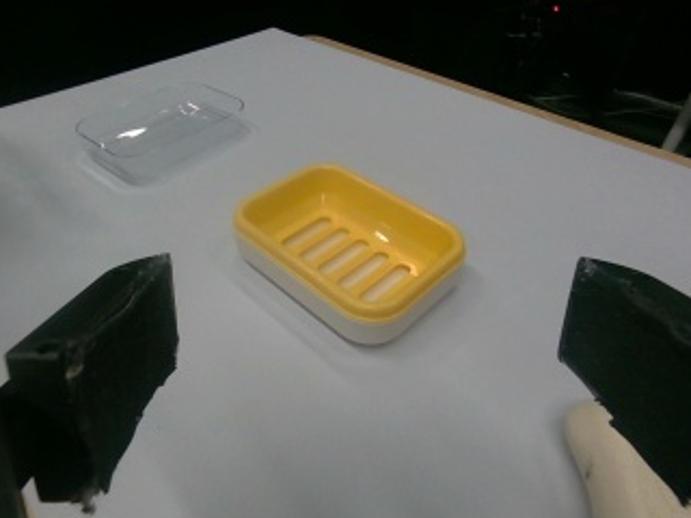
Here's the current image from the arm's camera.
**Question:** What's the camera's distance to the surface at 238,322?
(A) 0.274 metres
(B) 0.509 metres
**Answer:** A

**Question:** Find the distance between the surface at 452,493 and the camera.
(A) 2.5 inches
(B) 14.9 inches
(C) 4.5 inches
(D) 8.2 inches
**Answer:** D

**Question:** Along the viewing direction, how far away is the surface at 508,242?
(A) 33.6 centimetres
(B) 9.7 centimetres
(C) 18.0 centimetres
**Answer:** A

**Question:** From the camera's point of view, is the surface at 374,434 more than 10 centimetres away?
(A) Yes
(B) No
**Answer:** A

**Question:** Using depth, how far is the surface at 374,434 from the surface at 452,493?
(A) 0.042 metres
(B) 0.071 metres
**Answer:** A

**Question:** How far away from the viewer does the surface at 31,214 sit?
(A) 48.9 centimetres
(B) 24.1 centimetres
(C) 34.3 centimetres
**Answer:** C

